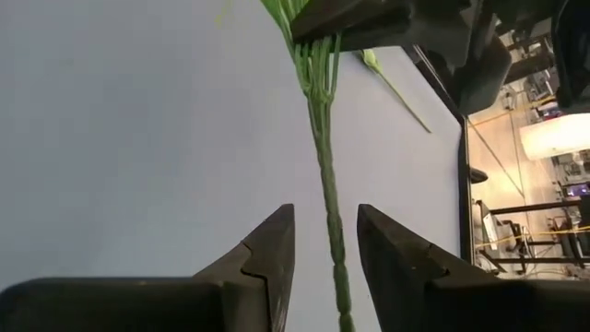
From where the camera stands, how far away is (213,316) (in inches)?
1.36

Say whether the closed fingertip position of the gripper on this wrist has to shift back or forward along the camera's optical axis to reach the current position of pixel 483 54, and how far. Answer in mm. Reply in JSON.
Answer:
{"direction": "forward", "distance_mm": 50}

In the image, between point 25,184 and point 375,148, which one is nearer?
point 25,184

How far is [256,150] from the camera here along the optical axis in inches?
10.98

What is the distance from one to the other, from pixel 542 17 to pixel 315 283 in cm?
25.8

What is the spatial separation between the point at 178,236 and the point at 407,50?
1.811 feet

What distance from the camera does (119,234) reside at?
18.6 cm

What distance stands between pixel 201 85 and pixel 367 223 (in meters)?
0.212

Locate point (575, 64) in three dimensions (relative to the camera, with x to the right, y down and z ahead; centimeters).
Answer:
(12.1, -4.5, 12.9)

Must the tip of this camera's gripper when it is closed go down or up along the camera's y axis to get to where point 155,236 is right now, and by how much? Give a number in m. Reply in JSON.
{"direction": "down", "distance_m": 0.028}

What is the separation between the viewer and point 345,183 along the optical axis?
360 millimetres

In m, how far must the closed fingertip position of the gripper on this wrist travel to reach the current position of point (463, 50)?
0.107

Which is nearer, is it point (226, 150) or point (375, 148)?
point (226, 150)

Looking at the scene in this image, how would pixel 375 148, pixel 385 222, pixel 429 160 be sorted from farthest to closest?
pixel 429 160 → pixel 375 148 → pixel 385 222

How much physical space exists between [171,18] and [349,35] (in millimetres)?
180

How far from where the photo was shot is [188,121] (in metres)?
0.238

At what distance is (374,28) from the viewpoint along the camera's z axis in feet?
0.440

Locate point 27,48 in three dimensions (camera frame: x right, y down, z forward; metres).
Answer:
(-0.162, -0.071, 0.176)

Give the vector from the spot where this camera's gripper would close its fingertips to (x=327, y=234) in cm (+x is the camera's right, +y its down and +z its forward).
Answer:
(2.0, 5.3, 20.8)

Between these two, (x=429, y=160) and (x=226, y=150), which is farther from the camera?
(x=429, y=160)

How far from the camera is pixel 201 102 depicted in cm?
24.9

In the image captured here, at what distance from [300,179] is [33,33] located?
0.752ft

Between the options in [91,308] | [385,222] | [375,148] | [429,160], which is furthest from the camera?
[429,160]

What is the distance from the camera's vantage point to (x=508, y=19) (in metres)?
0.141

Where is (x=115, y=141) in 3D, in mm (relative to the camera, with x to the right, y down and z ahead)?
(-123, -18, 197)

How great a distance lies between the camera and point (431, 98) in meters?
0.621

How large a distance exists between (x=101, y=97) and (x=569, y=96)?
0.858ft
